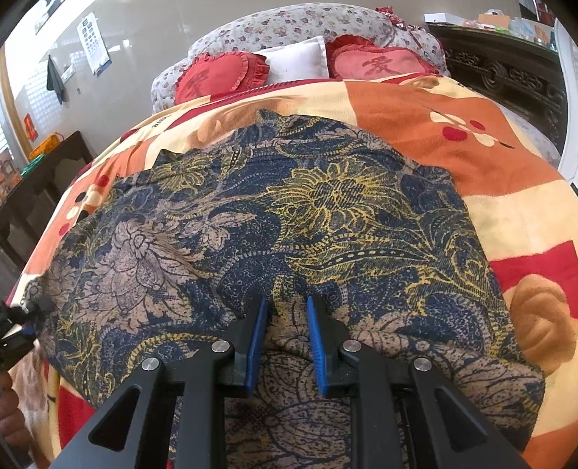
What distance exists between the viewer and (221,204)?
7.18 inches

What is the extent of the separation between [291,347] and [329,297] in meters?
0.032

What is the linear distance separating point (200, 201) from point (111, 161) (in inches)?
13.01

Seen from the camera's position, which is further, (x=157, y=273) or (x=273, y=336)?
(x=157, y=273)

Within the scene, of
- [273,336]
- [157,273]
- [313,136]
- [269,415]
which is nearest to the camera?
[269,415]

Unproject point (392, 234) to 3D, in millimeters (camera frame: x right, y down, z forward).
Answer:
(64, 0, 134)

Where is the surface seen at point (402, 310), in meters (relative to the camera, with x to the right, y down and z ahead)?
(0.056, 0.037, 0.101)

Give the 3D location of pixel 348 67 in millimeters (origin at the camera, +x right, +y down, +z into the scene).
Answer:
(210, -604, 659)

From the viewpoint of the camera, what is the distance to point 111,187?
289 mm

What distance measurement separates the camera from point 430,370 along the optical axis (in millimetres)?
58

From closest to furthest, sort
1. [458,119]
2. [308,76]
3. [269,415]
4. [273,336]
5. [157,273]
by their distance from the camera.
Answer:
[269,415], [273,336], [157,273], [458,119], [308,76]

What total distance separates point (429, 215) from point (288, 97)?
0.230 meters

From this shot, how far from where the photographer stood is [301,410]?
0.078 metres

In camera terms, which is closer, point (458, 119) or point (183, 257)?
point (183, 257)

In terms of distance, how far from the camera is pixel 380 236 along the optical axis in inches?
5.27

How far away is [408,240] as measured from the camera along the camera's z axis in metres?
0.128

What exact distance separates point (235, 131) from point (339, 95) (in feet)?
0.479

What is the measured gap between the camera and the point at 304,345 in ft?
0.332

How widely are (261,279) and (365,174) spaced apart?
11.0 centimetres

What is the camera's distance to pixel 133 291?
0.137 meters

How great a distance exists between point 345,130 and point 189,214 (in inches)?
6.58

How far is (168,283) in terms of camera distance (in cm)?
13.5
